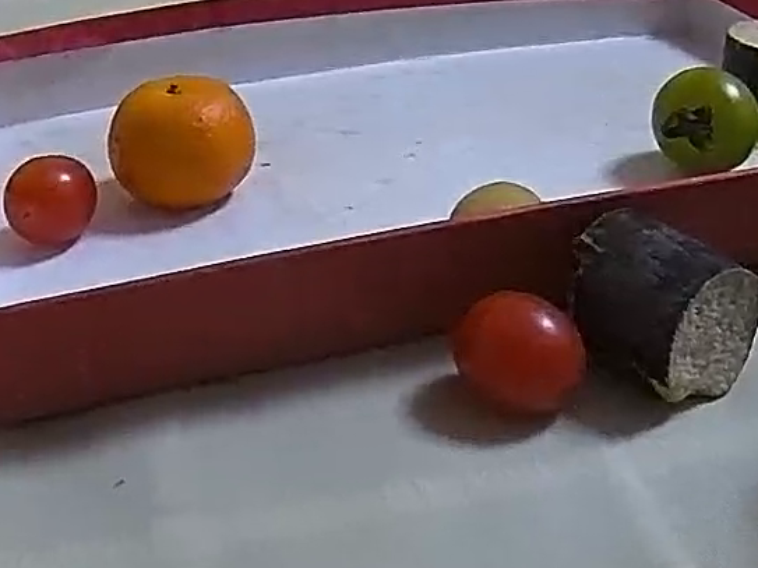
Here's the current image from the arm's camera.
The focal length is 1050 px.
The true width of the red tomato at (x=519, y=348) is 0.03 metres.
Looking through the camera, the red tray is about 0.38 metres away.
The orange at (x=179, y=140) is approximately 0.04 metres in width.
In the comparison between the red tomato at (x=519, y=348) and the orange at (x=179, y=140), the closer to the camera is the red tomato.
